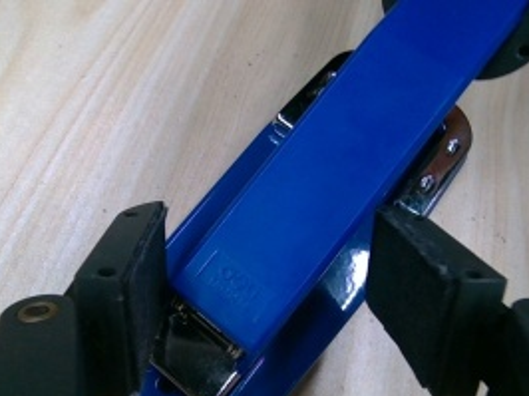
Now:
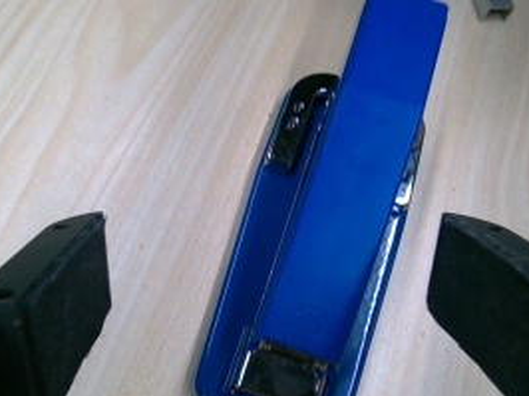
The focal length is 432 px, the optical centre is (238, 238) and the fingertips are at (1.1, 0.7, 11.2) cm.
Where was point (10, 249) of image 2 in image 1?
out of view
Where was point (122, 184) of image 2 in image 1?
[80, 140]
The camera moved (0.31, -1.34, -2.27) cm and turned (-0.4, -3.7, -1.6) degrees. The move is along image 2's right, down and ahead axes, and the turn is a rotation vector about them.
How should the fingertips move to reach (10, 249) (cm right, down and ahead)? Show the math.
Same point in image 1: out of view, so can't triangulate
Depth ≈ 15.3 cm
Right of the camera = (x - centre x) × depth / focal length = (10 - 238) × 15.3 / 432 = -8.1 cm
Down from the camera = (y - centre y) × depth / focal length = (249 - 238) × 15.3 / 432 = 0.4 cm
From the fingertips = (right, down, depth) - fingertips = (-8.1, 0.4, 15.3) - (1.1, 0.7, 11.2) = (-9.2, -0.3, 4.1) cm
Between the fingers? no
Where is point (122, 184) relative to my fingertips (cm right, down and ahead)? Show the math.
Same point in image 1: (80, 140)
Lens distortion: small
With the camera's turn undone = (80, 140) rotated by (0.4, 3.7, 1.6) degrees = (113, 135)
Parallax in y = 135 - 184 = -49 px
Pixels from centre = 135 - 238 = -103 px
Depth = (focal length × move down - pixels from centre × move ahead) / parallax = (432 × (-1.34) - (-103) × (-2.27)) / (-49) = (-578.88 - 233.81) / (-49) = -812.69 / (-49) = 16.6 cm
Right of the camera = (x - centre x) × depth / focal length = (122 - 238) × 16.6 / 432 = -4.5 cm
Down from the camera = (y - centre y) × depth / focal length = (184 - 238) × 16.6 / 432 = -2.1 cm
From the fingertips = (right, down, depth) - fingertips = (-4.5, -2.1, 16.6) - (1.1, 0.7, 11.2) = (-5.6, -2.8, 5.4) cm
Between the fingers? no
